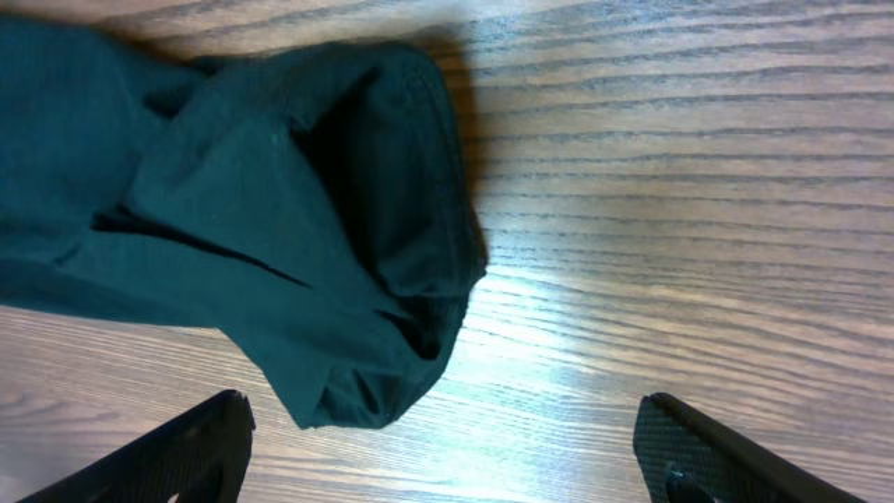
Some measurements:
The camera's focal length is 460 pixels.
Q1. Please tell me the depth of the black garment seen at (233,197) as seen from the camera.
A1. Approximately 7.5 inches

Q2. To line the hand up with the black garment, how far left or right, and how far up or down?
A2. 3.5 inches left, 0.5 inches up

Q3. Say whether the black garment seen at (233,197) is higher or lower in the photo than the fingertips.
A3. Higher

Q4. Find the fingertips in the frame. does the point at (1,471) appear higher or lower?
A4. Lower

